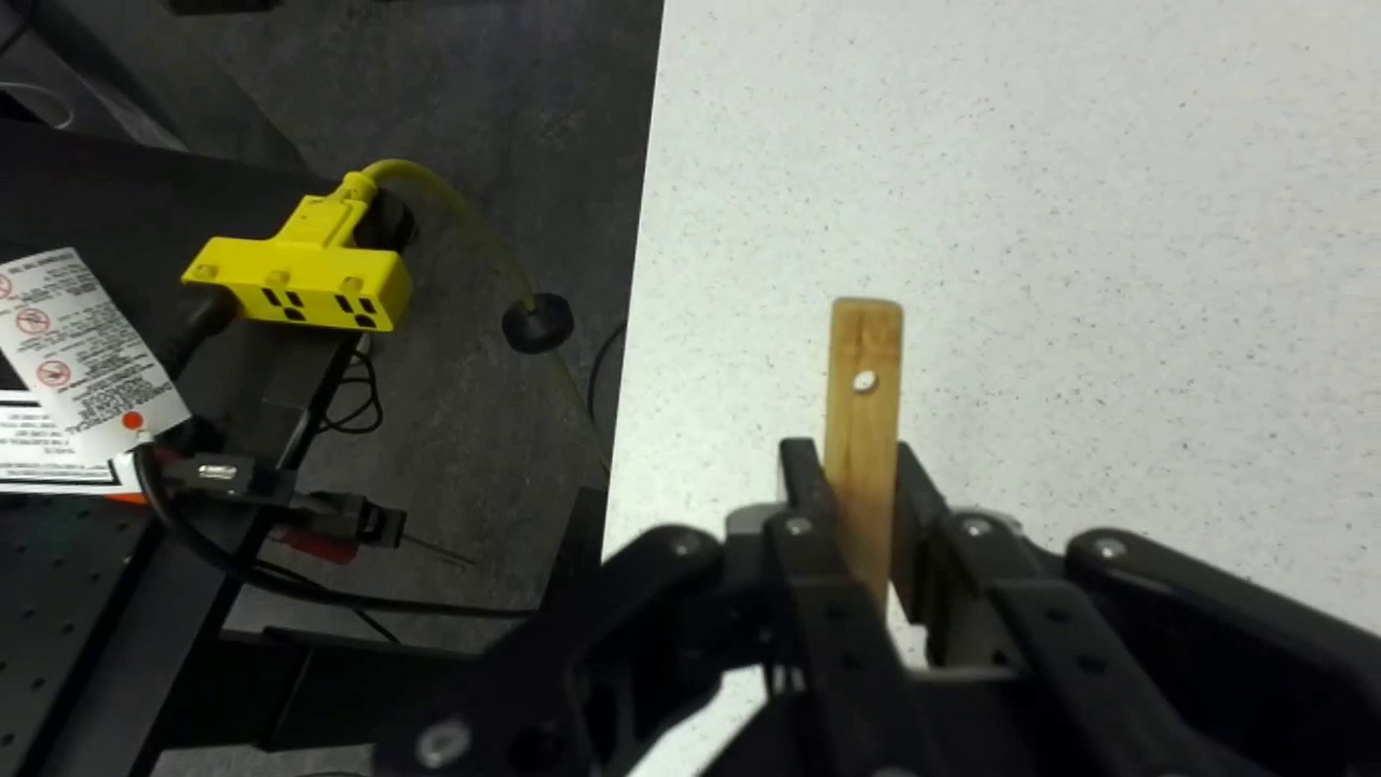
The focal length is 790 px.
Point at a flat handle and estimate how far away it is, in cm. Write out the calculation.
Location: (862, 416)
Endpoints: (824, 453), (897, 456)
Apparent size = sqrt((897 - 824)^2 + (456 - 453)^2) = 73 px
Actual size: about 1.3 cm
Depth = focal length * actual size / apparent size = 790 * 1.3 / 73 = 14.1 cm
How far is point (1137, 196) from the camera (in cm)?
38.2
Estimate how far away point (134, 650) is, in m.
0.369
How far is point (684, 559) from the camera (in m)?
0.116
